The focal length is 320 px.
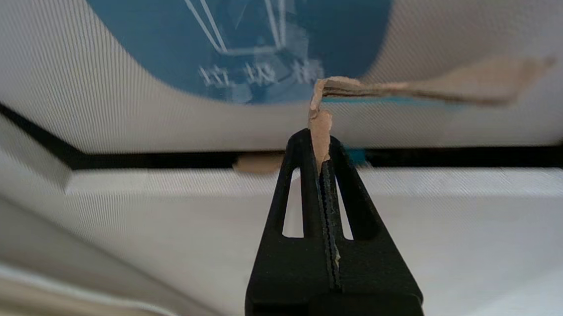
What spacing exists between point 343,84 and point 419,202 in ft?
0.318

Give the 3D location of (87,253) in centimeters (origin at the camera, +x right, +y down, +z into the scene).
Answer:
(-16.9, 8.3, 28.6)

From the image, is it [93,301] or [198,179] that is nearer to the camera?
[198,179]

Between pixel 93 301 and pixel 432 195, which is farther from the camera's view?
pixel 93 301

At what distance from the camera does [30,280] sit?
24.0 cm

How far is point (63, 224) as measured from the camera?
24.9 cm

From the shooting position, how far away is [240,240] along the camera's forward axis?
0.257m

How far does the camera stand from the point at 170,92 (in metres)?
0.137

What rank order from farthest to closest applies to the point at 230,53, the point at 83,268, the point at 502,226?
the point at 83,268, the point at 502,226, the point at 230,53

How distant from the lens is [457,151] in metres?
0.169

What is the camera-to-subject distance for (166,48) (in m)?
0.117

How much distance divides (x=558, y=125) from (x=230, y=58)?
0.481ft

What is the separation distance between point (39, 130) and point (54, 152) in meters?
0.021

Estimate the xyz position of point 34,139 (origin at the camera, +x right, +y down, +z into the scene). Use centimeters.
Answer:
(-13.6, -1.0, 18.0)

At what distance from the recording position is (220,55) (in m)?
0.116

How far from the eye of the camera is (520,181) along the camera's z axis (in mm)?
171

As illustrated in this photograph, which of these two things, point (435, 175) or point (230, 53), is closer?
point (230, 53)

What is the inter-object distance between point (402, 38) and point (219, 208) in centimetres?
14.7

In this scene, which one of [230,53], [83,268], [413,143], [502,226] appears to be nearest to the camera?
[230,53]

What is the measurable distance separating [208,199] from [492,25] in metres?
0.163

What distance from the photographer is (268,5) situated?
98 millimetres

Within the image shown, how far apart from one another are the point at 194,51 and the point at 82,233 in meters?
0.219

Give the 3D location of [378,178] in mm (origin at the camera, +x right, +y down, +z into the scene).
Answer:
(54, 11, 181)
